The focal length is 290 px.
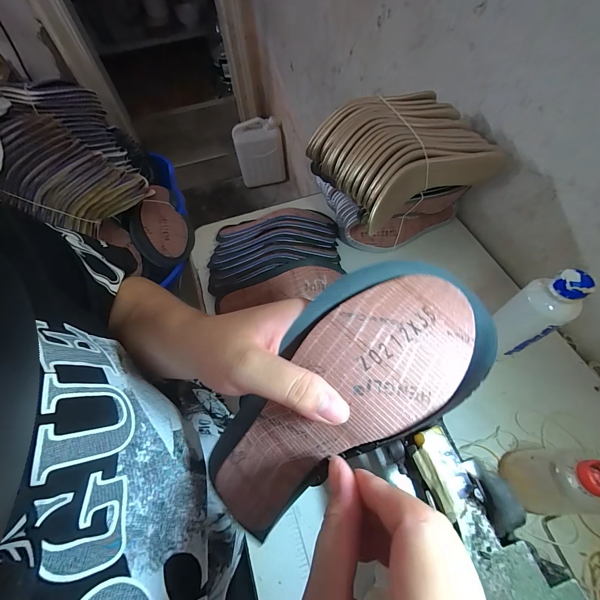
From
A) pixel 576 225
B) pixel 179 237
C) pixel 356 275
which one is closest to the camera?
pixel 356 275

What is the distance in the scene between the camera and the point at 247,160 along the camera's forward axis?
1.737 meters

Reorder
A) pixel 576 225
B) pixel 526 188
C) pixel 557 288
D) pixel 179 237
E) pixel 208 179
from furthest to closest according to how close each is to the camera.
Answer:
pixel 208 179 → pixel 179 237 → pixel 526 188 → pixel 576 225 → pixel 557 288

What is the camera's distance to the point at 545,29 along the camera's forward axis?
1.126 feet

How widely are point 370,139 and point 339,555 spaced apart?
17.06 inches

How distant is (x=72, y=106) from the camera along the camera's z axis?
0.533m

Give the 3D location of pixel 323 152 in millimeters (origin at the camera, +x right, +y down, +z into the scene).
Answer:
(37, -229, 453)

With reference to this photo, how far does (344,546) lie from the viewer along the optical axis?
12.9 cm

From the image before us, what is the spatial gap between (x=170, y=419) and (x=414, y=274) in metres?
0.221

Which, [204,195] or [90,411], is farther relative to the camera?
[204,195]

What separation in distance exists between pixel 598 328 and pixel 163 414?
545mm

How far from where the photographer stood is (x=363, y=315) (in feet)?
0.547

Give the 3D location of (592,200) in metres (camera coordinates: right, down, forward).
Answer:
(0.359, -0.123, 0.358)

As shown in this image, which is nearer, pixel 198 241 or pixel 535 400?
pixel 535 400

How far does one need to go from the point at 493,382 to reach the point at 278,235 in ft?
1.324

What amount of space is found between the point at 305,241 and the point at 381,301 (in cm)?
36.4

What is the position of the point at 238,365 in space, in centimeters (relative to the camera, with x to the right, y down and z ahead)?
(-3.3, 3.5, 15.6)

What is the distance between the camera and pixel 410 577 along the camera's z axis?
0.101 metres

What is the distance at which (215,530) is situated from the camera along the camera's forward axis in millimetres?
270

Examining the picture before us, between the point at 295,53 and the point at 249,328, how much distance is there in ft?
4.403

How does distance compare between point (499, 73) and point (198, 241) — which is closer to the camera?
point (499, 73)

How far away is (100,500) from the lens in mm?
182

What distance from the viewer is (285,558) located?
1.112 ft
